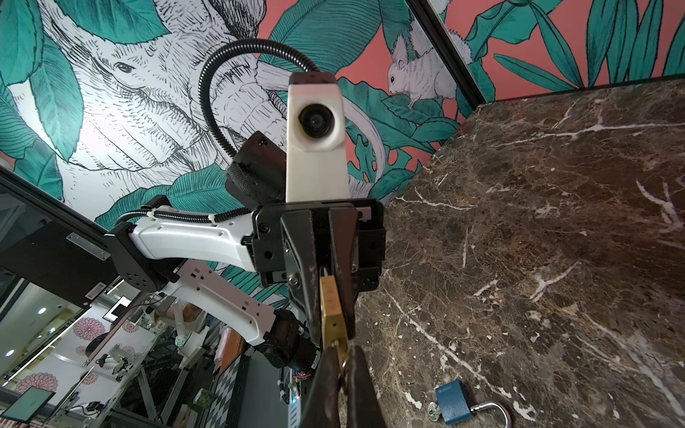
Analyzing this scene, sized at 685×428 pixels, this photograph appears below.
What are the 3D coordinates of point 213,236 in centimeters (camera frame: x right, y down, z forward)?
(-16.4, 1.8, 31.2)

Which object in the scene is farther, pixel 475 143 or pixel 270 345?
pixel 475 143

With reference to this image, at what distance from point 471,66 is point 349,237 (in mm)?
760

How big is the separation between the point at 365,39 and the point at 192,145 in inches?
21.22

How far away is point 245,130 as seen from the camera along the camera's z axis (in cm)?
65.8

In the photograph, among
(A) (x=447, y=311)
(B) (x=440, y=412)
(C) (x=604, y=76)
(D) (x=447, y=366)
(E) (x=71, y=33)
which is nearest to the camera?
(B) (x=440, y=412)

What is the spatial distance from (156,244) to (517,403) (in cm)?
48.0

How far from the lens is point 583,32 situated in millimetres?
422

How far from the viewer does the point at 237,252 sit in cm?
30.3

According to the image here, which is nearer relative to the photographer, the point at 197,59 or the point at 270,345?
the point at 270,345

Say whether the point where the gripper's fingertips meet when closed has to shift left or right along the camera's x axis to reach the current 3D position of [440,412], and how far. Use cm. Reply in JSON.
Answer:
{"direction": "right", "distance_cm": 12.5}

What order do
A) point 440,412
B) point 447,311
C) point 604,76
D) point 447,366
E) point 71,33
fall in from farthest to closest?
point 71,33 → point 604,76 → point 447,311 → point 447,366 → point 440,412

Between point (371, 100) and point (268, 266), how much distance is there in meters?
0.645

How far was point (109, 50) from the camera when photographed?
551 millimetres

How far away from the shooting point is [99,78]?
563mm

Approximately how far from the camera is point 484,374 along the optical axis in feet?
0.976

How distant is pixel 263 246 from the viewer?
6.96 inches

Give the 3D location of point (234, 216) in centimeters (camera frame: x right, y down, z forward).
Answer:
(-14.7, -0.7, 33.5)

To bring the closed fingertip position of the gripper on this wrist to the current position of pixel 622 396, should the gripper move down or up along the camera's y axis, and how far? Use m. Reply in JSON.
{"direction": "down", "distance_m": 0.094}

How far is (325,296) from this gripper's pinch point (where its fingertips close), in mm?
24

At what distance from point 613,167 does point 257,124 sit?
27.97 inches

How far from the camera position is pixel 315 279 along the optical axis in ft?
0.403

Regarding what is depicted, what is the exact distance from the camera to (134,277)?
0.361m

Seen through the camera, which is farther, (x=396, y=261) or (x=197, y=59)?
(x=197, y=59)

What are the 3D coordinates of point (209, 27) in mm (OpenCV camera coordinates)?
(-312, -437, 574)

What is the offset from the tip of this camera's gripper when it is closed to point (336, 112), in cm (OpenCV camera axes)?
(0.0, -10.9, 4.4)

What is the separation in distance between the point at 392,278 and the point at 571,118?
43.4 cm
